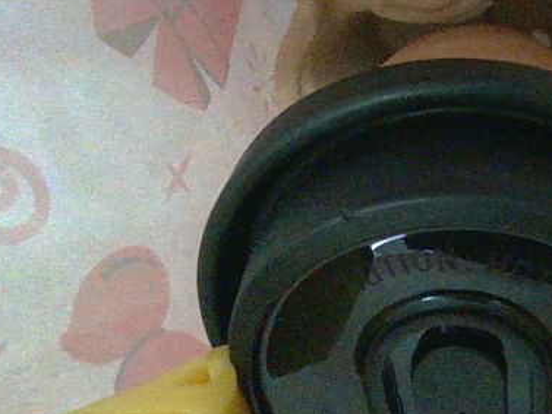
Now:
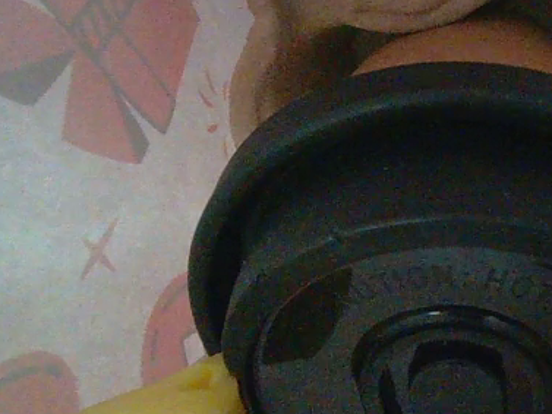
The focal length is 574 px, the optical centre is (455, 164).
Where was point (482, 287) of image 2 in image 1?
moved
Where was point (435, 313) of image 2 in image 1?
moved
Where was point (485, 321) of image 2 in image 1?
moved
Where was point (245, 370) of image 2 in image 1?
on the gripper
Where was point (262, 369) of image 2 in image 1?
on the gripper
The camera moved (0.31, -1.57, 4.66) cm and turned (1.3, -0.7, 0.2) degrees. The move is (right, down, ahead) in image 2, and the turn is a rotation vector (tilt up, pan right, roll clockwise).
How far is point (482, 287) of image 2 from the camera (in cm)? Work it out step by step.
In image 1: it moved, so can't triangulate
Estimated depth ≈ 6.7 cm
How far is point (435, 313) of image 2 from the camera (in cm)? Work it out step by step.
In image 1: it moved, so can't triangulate
Estimated depth ≈ 6.9 cm
